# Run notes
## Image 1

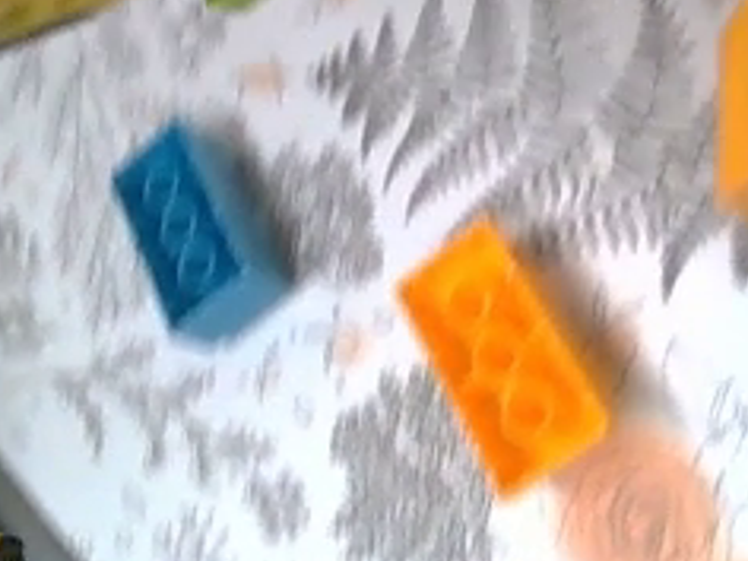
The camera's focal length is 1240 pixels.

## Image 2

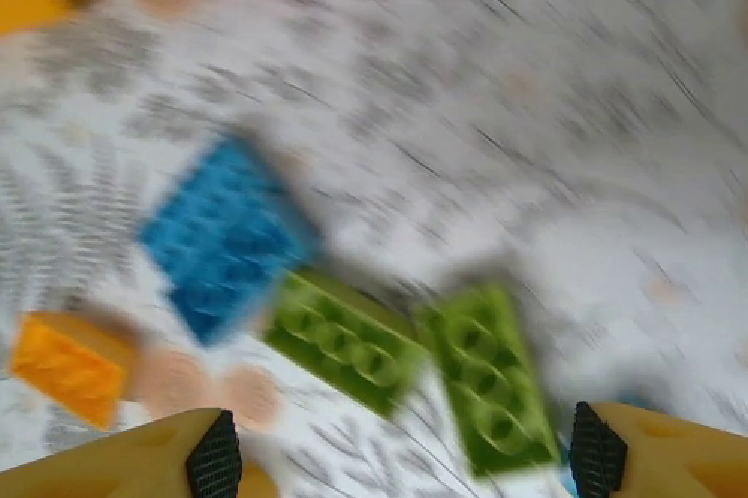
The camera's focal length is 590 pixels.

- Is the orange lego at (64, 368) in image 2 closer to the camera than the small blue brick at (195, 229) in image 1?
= yes
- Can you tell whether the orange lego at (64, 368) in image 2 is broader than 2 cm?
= yes
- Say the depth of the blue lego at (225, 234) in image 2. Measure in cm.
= 23.8
